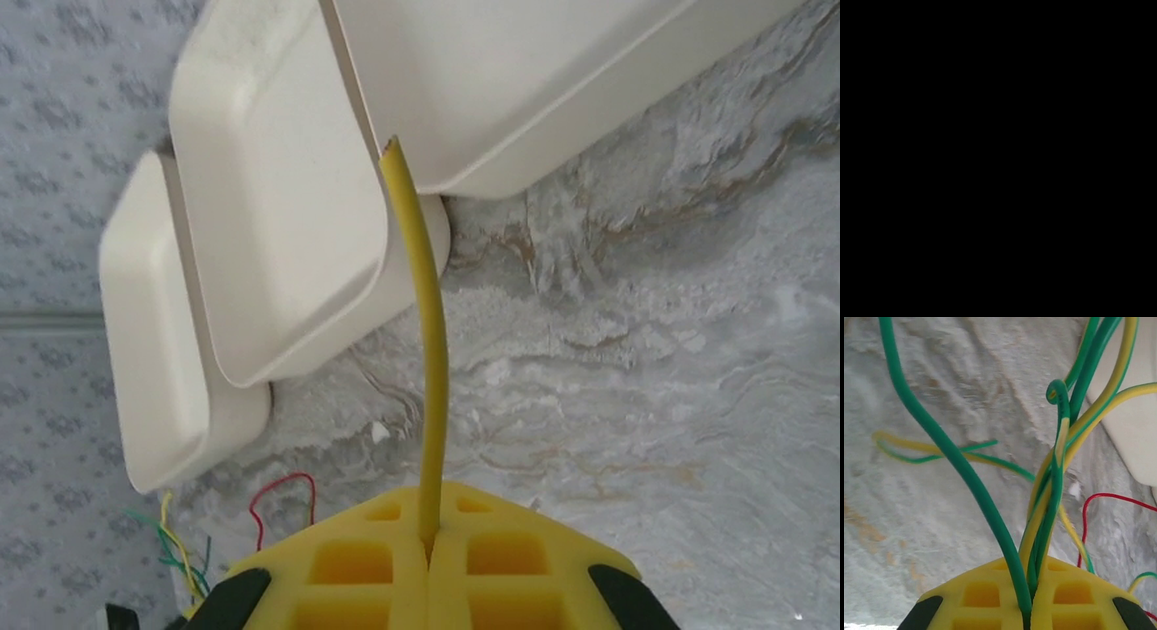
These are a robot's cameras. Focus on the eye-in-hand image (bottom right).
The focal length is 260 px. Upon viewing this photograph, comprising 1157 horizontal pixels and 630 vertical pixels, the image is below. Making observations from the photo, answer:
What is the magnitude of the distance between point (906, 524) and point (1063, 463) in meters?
0.113

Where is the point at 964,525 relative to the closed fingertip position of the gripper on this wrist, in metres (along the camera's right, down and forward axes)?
(-0.033, 0.000, 0.083)

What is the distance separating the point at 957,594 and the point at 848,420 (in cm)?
10.3

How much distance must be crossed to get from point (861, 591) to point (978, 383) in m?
0.138

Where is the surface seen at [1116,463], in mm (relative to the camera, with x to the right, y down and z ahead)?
(147, -12, 314)

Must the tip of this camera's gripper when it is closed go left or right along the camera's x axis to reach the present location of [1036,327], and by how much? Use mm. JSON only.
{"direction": "right", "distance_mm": 19}

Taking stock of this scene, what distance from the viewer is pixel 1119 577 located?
1.173ft

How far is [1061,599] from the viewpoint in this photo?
7.2cm

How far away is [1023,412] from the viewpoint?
20.0cm

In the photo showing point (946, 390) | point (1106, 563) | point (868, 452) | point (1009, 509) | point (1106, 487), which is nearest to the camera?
point (868, 452)

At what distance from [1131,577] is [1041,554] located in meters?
0.404

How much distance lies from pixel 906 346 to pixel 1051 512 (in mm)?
125

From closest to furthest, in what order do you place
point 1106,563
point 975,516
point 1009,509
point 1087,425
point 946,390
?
point 1087,425, point 946,390, point 975,516, point 1009,509, point 1106,563

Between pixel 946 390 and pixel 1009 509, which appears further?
pixel 1009 509

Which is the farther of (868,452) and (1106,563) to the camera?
(1106,563)

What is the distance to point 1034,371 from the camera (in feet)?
0.668

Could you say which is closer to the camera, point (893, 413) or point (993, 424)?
point (893, 413)

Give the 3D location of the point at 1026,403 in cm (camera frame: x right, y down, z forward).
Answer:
(2.1, -5.6, 20.2)

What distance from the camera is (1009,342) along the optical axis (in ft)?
0.604

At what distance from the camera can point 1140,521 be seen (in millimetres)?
392

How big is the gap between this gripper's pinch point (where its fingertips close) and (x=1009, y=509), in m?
0.108

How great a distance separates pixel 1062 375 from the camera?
227 mm

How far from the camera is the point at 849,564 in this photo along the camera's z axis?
13.3cm

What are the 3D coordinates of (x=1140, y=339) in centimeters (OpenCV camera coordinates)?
(10.5, -10.1, 18.2)

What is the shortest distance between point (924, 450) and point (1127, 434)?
0.679 feet

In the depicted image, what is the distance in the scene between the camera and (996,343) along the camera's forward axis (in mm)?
177

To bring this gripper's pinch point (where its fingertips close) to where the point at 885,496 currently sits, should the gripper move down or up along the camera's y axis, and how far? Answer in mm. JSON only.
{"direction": "up", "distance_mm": 23}
